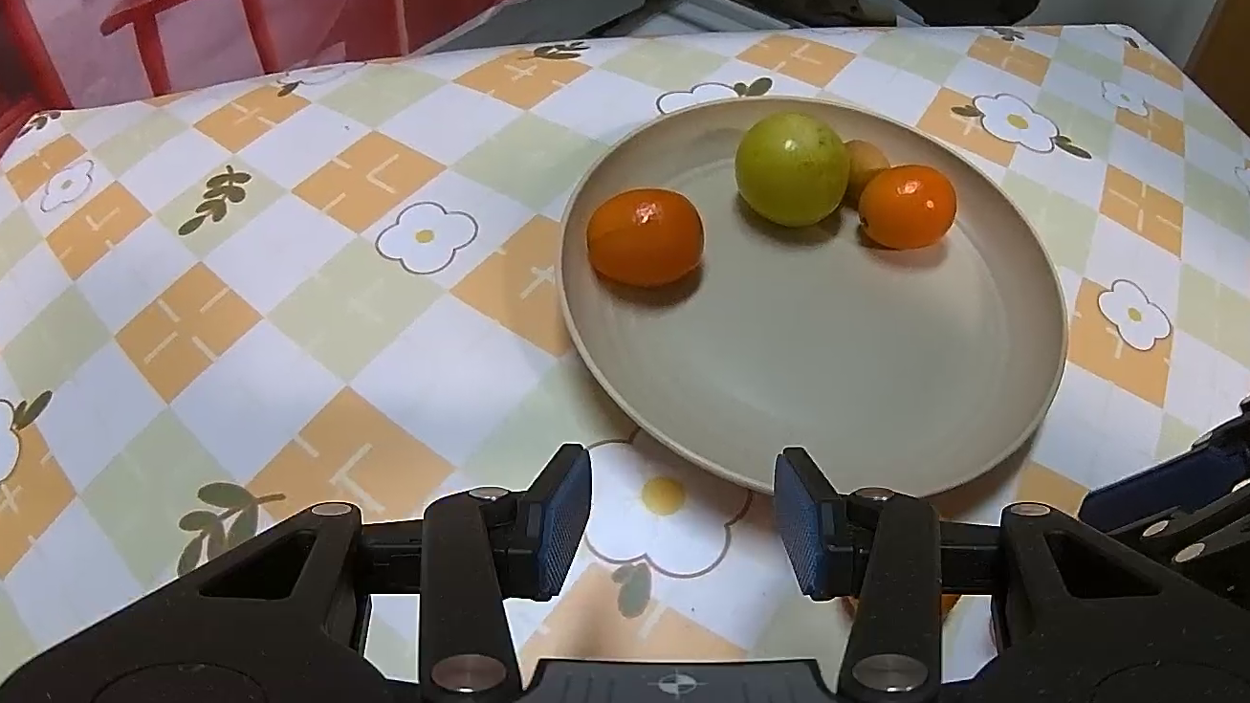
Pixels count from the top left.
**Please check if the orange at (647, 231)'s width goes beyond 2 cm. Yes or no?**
yes

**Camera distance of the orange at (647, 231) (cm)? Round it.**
It's roughly 25 cm from the lens.

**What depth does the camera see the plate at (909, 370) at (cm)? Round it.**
Roughly 26 cm from the viewpoint.

